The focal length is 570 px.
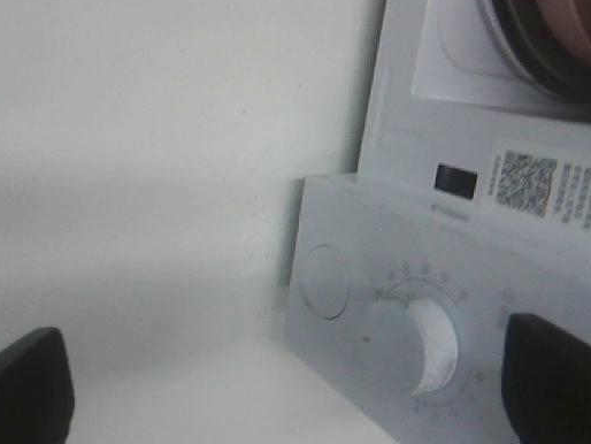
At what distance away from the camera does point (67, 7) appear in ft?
0.70

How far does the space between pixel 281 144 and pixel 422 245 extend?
9.8 cm

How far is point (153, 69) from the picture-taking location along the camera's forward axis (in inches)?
9.48

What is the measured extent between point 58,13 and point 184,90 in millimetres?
59

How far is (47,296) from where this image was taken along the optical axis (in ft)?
0.81

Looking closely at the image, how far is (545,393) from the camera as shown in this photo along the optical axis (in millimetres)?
108

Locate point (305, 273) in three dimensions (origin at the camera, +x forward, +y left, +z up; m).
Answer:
(0.290, -0.005, -0.026)

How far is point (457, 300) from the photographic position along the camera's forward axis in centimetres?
21.6

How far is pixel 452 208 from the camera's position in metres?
0.24

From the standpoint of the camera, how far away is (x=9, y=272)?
0.23 metres

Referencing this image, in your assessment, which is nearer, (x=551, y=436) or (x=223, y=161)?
(x=551, y=436)

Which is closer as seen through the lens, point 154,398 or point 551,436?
point 551,436

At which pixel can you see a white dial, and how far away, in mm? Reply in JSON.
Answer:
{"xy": [424, 346], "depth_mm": 210}

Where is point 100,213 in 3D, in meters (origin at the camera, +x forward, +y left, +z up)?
(0.248, 0.085, 0.004)

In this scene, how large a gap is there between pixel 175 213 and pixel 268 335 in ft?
0.33

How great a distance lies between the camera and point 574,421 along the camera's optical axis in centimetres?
10.0

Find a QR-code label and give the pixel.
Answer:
[528, 181]

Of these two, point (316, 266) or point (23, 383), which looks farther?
point (316, 266)

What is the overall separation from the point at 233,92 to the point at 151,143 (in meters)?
0.05
